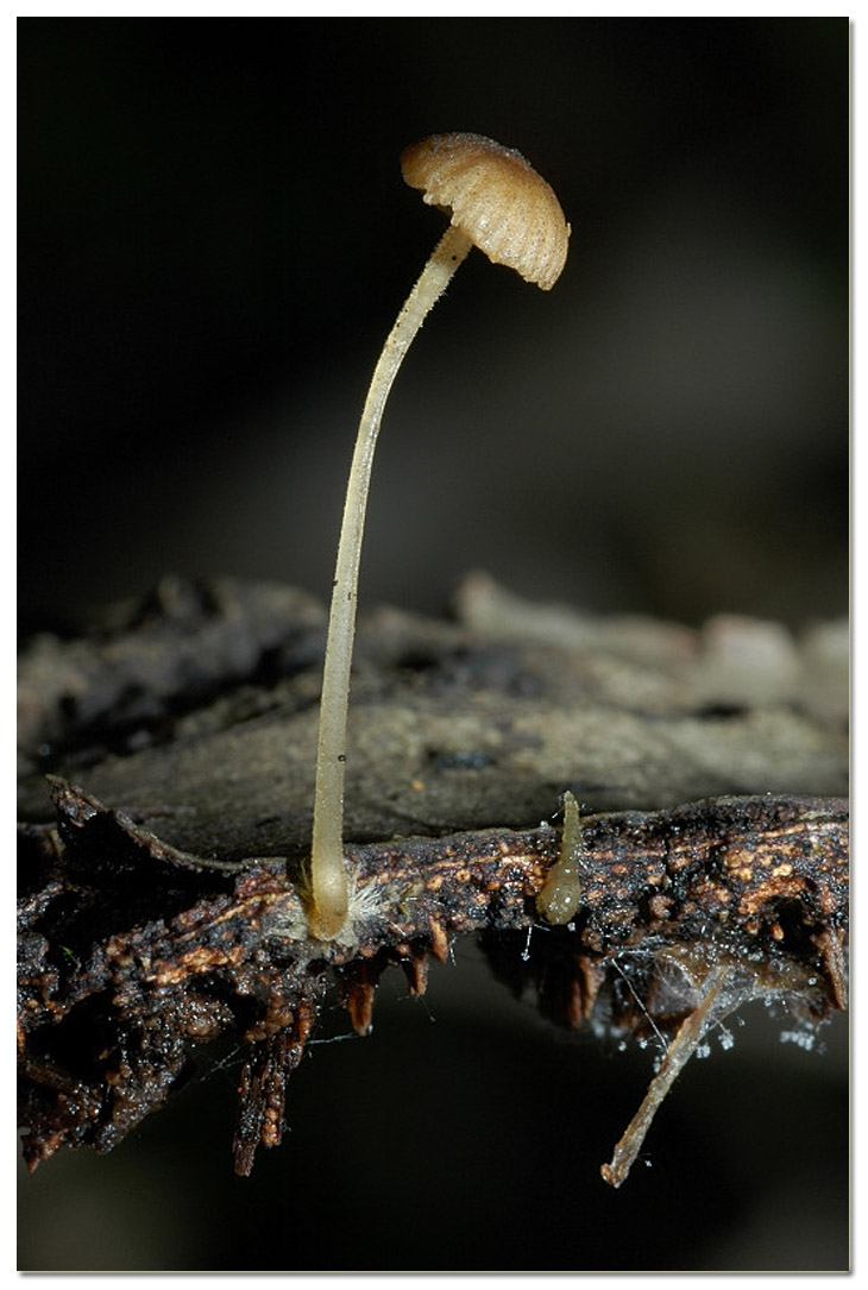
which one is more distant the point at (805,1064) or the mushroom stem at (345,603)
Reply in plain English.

The point at (805,1064) is deeper.

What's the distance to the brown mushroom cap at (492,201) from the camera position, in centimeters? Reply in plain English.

7.5 centimeters.

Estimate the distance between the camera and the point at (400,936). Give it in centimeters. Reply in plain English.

Looks like 7.7 centimeters.

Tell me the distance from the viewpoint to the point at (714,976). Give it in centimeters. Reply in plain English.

It's roughly 8.1 centimeters from the lens.

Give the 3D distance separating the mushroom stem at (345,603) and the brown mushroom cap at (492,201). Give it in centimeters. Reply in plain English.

Close to 1.8 centimeters.

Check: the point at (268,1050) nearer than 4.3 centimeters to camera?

No

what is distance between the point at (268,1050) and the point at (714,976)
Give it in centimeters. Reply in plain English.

~2.1 centimeters

